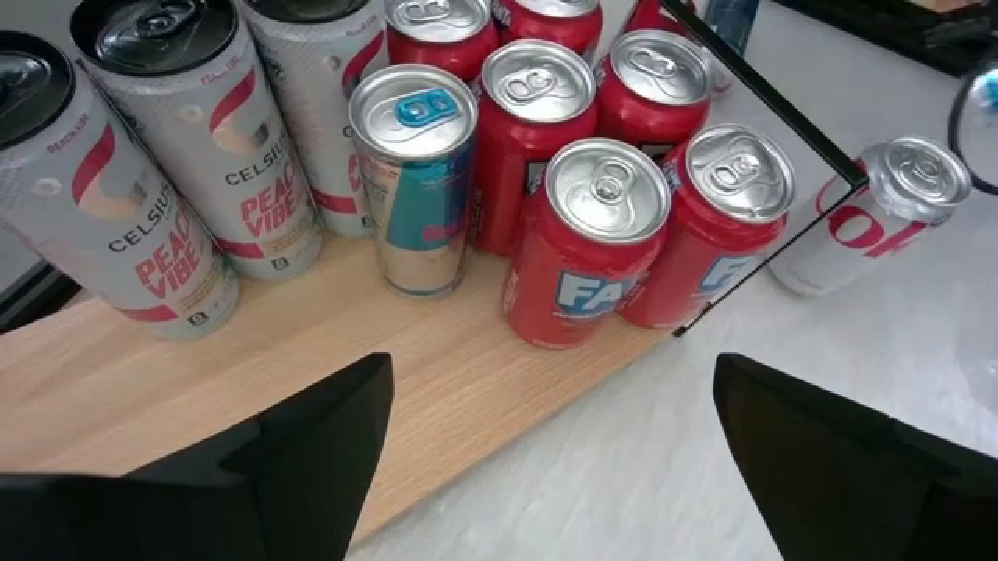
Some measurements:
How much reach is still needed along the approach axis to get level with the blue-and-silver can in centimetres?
about 11.0 centimetres
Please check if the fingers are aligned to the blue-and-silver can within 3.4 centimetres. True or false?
false
